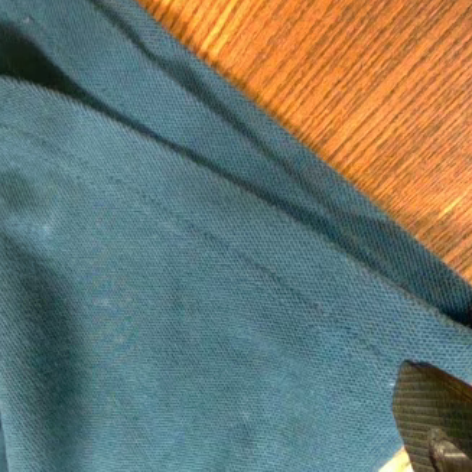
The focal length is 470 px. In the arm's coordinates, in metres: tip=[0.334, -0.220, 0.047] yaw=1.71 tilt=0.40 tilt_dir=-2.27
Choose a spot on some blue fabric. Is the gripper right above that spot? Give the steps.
Blue fabric: at (173, 311)
Going straight down, the gripper lands at: (229, 297)
Error right in the picture ≈ -0.018 m
Error up in the picture ≈ -0.007 m
Picture right, in the arm's axes = (cos(yaw), sin(yaw)) = (cos(1.71), sin(1.71)) = (-0.139, 0.990)
Picture up, in the arm's axes = (-sin(yaw), cos(yaw)) = (-0.990, -0.139)
Move = error right × picture right + error up × picture up = -0.018 × (-0.139, 0.990) + (-0.007) × (-0.990, -0.139) = (0.009, -0.017) m
Goal = tip + move = (0.334, -0.220) + (0.009, -0.017) = (0.343, -0.237) m
Distance to move = √(0.009² + (-0.017)²) = 0.019 m
Lined up (within 0.02 m)? 0.019 < 0.02, so yes
